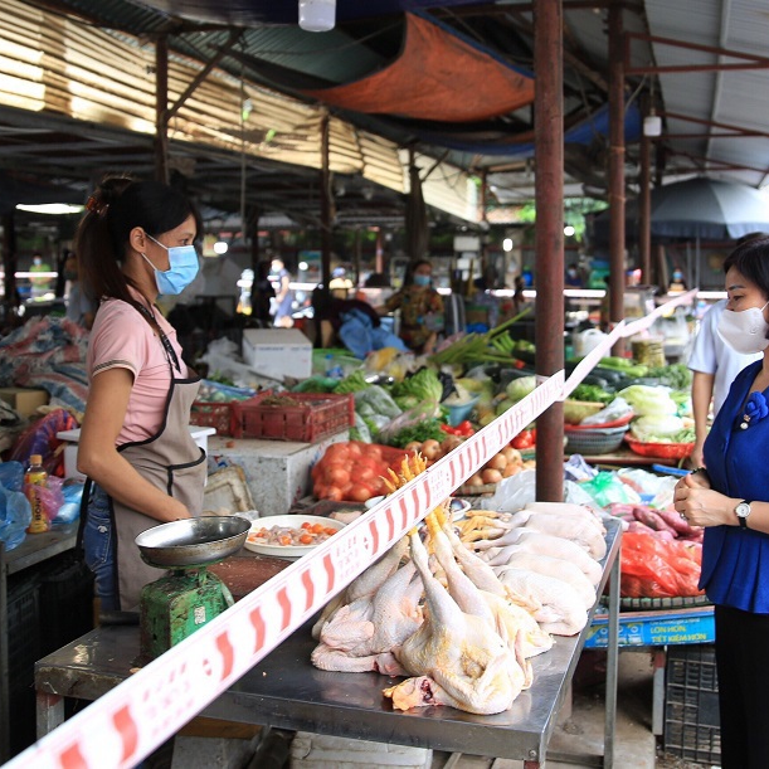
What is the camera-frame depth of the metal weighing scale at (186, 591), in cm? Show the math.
Opposite edges: (159, 524), (158, 656)
Real size across the view ≈ 30.3 cm
Apparent size = √((159 − 158)² + (656 − 524)²) = 132 px
Focal length ≈ 900 px
Depth = focal length × real size ÷ apparent size = 900 × 30.3 ÷ 132 = 206.6 cm
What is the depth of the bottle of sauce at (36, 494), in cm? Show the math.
Opposite edges: (34, 454), (38, 533)
Real size across the view ≈ 35.0 cm
Apparent size = √((38 − 34)² + (533 − 454)²) = 79 px
Depth = focal length × real size ÷ apparent size = 900 × 35.0 ÷ 79 = 398.7 cm
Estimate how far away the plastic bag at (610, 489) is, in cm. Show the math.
Opposite edges: (579, 484), (641, 502)
Real size across the view ≈ 38.1 cm
Apparent size = √((641 − 579)² + (502 − 484)²) = 65 px
Depth = focal length × real size ÷ apparent size = 900 × 38.1 ÷ 65 = 527.5 cm
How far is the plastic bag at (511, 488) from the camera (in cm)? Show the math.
Opposite edges: (482, 507), (535, 483)
Real size across the view ≈ 30.5 cm
Apparent size = √((535 − 482)² + (507 − 483)²) = 58 px
Depth = focal length × real size ÷ apparent size = 900 × 30.5 ÷ 58 = 473.3 cm
